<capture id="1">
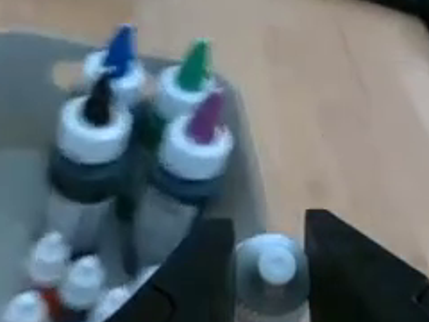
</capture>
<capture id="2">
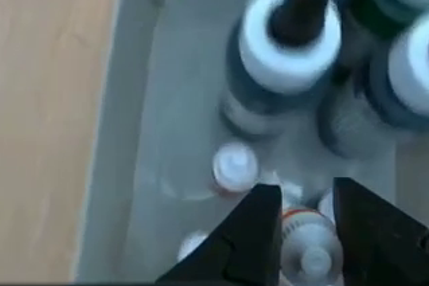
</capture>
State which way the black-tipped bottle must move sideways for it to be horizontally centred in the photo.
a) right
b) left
b

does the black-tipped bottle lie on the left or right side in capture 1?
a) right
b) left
b

